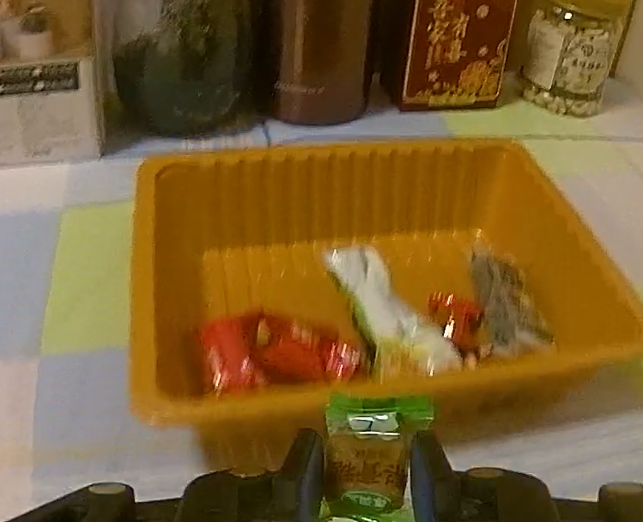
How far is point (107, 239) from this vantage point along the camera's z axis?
438 mm

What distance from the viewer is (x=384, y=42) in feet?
1.992

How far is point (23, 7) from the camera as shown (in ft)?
1.365

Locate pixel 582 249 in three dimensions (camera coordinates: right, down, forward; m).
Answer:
(0.159, -0.008, 0.369)

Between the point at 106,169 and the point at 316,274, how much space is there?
0.208 m

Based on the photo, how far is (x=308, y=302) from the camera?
40.7 centimetres

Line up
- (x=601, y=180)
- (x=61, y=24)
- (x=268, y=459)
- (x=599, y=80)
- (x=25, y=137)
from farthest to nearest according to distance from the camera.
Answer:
(x=599, y=80)
(x=601, y=180)
(x=25, y=137)
(x=61, y=24)
(x=268, y=459)

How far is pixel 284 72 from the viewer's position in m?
0.551

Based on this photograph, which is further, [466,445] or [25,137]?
[25,137]

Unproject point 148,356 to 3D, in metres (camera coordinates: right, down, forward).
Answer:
(-0.079, 0.043, 0.283)

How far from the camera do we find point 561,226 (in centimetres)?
38.9

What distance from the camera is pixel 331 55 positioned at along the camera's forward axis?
0.543m

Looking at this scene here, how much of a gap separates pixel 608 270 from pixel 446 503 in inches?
11.53

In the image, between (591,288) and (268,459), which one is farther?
(591,288)

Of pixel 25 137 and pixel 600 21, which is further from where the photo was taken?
pixel 600 21

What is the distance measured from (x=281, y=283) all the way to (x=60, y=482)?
192 mm

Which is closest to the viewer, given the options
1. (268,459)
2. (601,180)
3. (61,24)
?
(268,459)

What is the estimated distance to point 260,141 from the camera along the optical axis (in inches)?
21.98

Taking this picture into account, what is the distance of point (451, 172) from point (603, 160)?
22.8 centimetres

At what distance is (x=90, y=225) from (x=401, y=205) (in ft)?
0.743

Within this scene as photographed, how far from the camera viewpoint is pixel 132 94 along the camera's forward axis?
523 mm

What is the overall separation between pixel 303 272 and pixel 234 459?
0.490 ft

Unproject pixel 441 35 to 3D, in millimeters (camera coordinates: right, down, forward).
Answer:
(108, -209, 559)
